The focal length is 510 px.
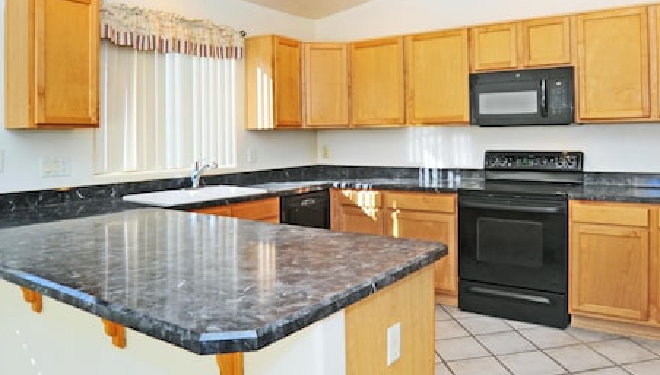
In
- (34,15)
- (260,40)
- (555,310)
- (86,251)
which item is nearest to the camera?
(86,251)

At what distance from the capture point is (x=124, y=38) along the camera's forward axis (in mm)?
3432

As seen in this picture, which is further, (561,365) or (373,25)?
(373,25)

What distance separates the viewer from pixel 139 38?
352 centimetres

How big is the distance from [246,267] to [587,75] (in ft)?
9.36

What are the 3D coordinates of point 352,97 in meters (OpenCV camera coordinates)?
(0.20, -0.79, 4.45)

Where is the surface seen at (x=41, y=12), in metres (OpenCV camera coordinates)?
(-1.44, -0.89, 2.72)

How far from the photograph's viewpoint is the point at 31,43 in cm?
272

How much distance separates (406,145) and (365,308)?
336 cm

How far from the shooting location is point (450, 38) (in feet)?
12.7

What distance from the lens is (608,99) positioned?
3227mm

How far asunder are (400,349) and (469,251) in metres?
2.27

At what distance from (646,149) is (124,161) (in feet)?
11.7

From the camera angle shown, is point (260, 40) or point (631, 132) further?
point (260, 40)

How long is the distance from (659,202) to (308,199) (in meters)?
2.43

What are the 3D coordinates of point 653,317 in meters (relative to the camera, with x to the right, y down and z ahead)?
(1.94, 0.78, 2.92)

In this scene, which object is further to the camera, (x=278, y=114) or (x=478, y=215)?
(x=278, y=114)

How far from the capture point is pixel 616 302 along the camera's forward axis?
3032mm

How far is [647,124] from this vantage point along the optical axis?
3349mm

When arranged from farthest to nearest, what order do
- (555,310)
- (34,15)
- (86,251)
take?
(555,310)
(34,15)
(86,251)

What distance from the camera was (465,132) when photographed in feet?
13.8

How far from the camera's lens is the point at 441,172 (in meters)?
4.35

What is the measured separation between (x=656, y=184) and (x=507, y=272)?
120cm
